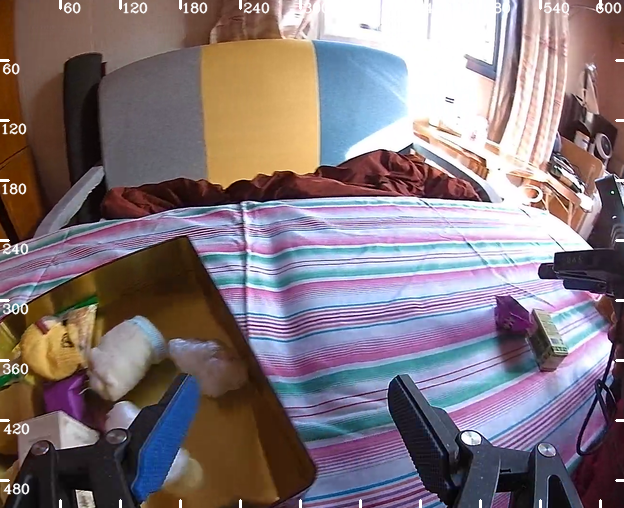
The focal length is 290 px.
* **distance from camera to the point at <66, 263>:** 342 mm.
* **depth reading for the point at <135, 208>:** 475 mm.
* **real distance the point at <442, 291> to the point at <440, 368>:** 120 mm.
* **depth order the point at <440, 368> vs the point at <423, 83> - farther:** The point at <423, 83>.
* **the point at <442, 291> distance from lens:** 334 mm.
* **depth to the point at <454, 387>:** 222 mm.
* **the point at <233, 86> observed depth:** 805 mm.
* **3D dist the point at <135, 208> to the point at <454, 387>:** 567 mm.
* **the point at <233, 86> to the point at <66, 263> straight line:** 732 mm.
